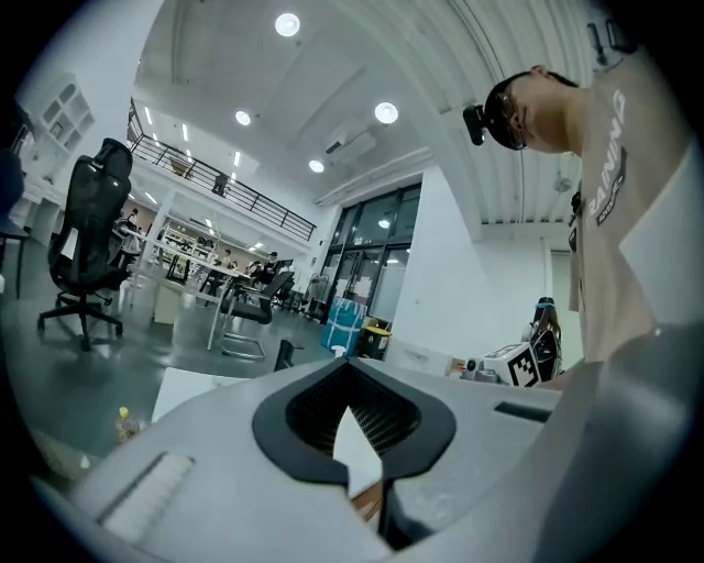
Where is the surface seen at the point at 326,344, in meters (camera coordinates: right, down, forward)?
(-0.419, 1.147, 2.698)

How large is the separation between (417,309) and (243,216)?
580.6 centimetres

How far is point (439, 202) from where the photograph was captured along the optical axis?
3.083 metres

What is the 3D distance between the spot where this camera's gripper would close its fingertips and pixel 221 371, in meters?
1.509

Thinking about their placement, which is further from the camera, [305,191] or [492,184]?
[305,191]

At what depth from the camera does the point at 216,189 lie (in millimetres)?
4273

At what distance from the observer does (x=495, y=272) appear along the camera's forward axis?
205.2cm

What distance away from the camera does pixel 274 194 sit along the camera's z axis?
5.806 m

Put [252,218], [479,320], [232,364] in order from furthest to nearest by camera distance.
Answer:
[252,218]
[479,320]
[232,364]

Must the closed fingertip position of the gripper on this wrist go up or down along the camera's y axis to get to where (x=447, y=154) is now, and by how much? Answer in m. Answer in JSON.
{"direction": "up", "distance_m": 1.231}

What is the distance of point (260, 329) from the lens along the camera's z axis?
2.482 meters

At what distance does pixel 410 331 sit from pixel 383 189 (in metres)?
4.208

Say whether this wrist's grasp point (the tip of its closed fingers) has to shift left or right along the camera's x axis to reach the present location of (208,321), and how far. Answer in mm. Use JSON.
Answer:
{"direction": "left", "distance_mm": 1947}

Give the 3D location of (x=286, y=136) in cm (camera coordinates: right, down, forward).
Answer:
(-222.7, -490.1, 452.6)

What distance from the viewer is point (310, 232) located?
22.180 feet

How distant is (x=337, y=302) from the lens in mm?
2783

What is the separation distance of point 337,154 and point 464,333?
5641 mm

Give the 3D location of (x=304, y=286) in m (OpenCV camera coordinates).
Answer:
(-1.660, 0.315, 5.781)

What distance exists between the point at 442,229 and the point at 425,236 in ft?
1.235

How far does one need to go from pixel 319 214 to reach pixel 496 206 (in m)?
6.708

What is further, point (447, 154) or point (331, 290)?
point (331, 290)

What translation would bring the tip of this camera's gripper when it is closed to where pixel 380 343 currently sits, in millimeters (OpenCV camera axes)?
(491, 1074, 2582)

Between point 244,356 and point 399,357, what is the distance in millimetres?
2282

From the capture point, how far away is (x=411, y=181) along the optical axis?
416.4 centimetres

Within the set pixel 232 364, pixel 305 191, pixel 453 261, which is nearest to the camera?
pixel 232 364

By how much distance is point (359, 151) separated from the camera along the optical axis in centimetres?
421.7

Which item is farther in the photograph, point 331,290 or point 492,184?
point 331,290
